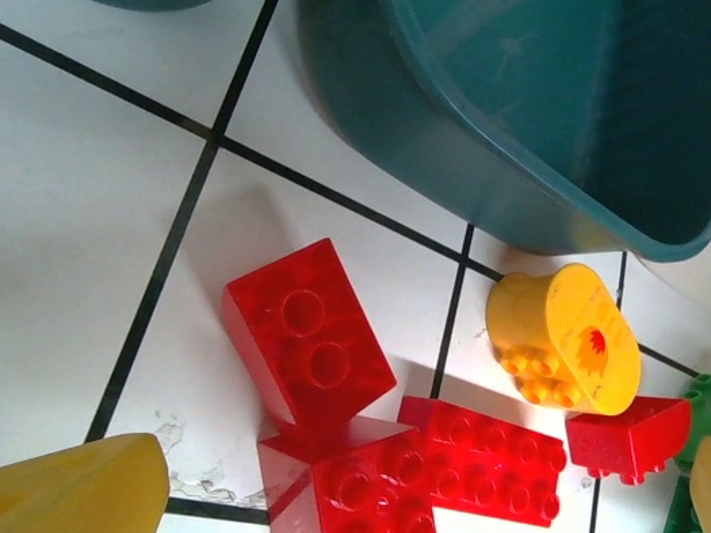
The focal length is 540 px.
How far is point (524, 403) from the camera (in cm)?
21.8
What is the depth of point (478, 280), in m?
0.21
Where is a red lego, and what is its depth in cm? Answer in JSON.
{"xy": [492, 467], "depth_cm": 17.8}
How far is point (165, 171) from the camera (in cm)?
14.9
